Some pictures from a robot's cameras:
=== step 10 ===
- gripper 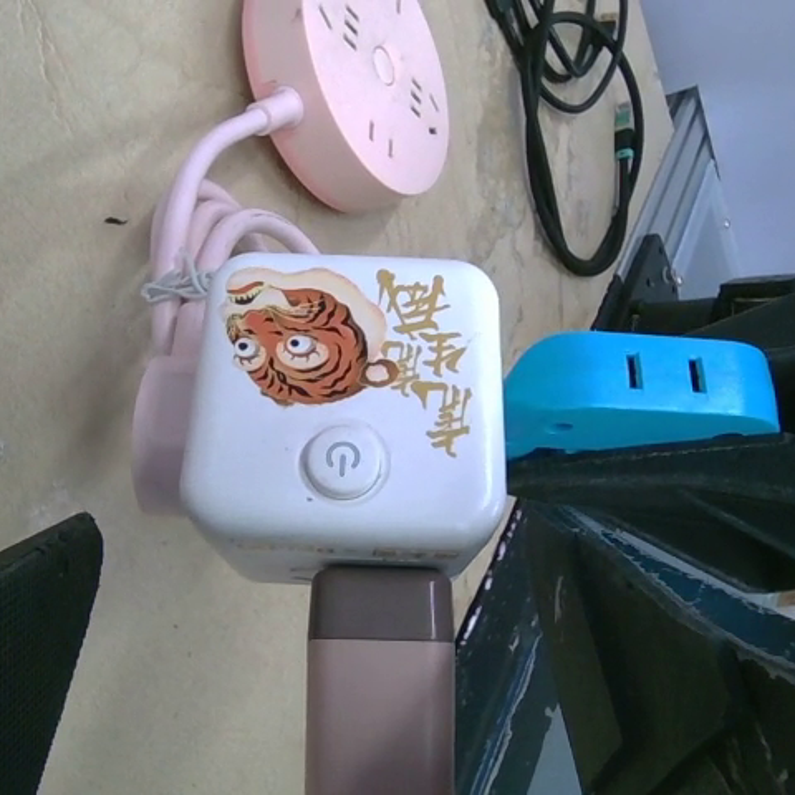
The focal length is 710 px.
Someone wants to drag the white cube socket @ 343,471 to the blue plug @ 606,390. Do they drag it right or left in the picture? right
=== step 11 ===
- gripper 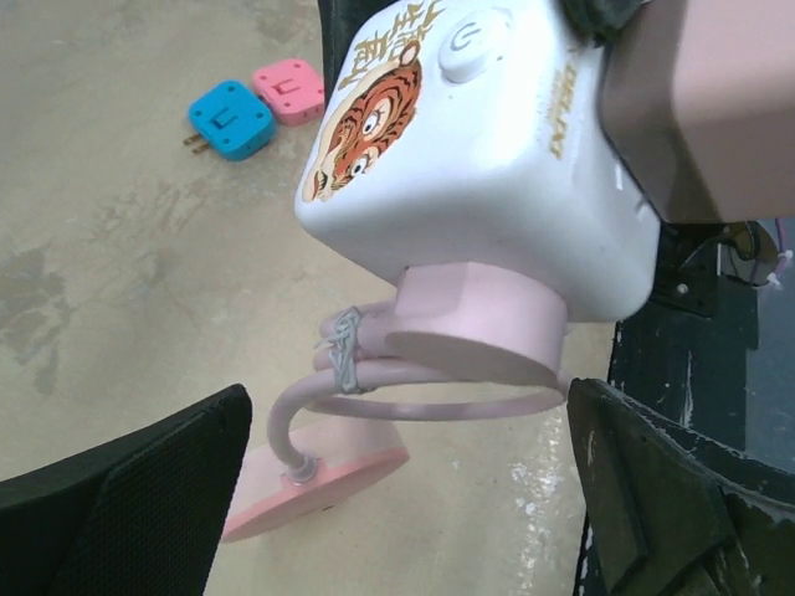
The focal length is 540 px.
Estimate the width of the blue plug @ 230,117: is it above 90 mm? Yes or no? No.
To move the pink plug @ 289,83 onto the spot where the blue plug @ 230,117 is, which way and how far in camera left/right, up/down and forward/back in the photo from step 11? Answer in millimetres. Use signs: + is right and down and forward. -38, +45, -40
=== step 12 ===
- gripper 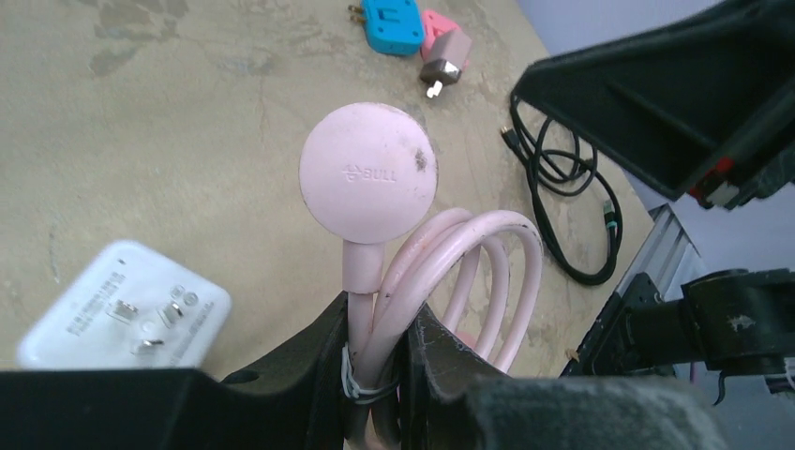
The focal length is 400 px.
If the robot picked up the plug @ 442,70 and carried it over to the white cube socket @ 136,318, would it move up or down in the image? down
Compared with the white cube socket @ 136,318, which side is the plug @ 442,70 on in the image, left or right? right
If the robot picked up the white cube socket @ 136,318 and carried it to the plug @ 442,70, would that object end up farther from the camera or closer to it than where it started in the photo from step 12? farther
